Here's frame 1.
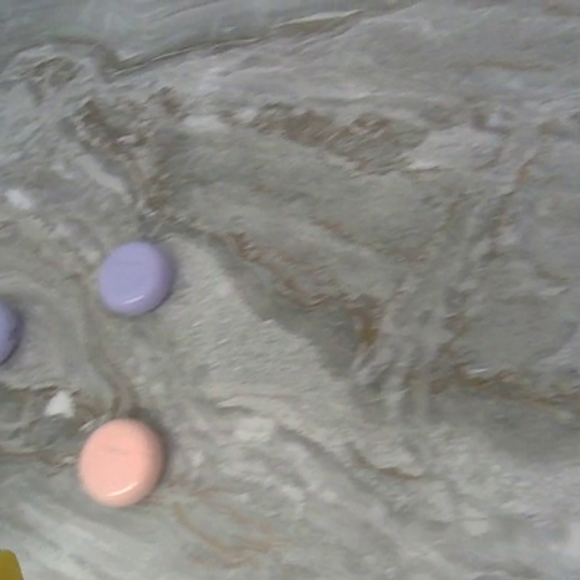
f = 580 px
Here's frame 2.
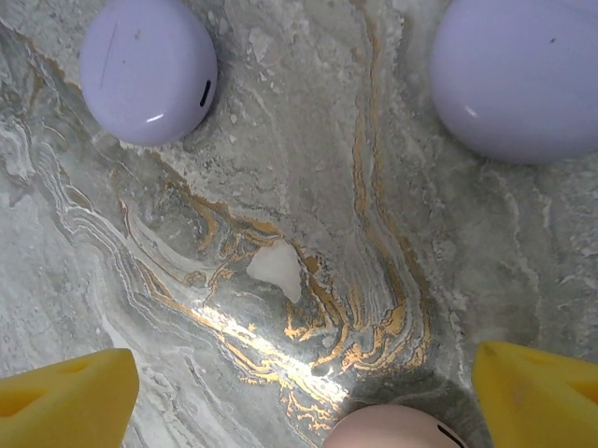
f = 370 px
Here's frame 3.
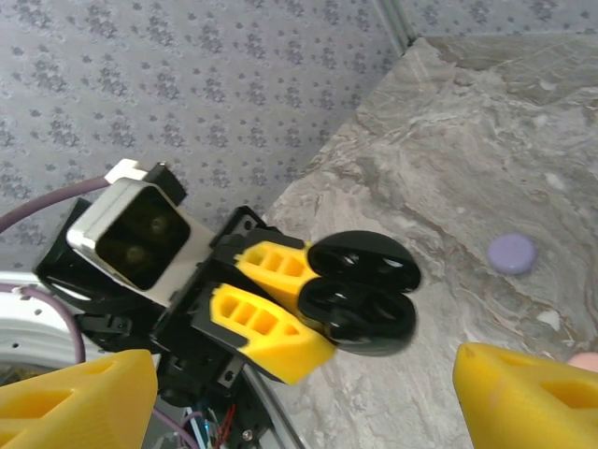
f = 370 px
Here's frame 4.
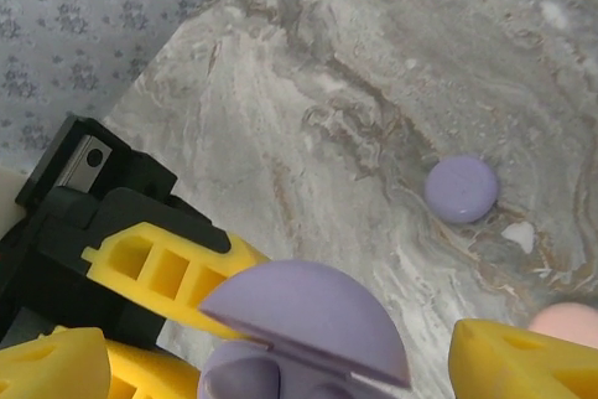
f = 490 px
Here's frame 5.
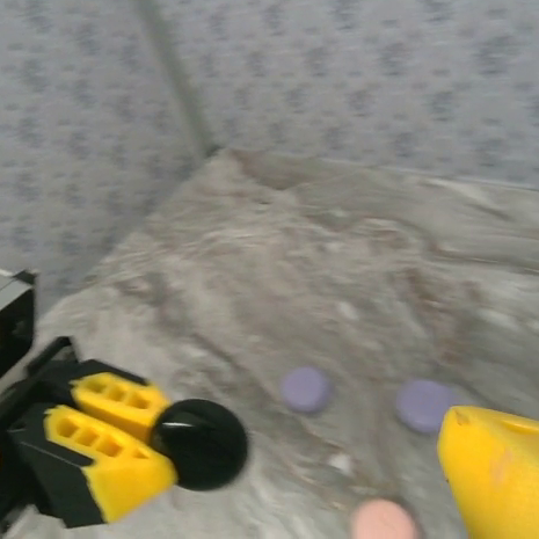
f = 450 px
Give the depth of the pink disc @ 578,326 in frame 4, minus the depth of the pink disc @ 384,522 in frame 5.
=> -3.6 inches
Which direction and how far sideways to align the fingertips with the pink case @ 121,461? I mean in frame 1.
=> 3.9 inches to the left
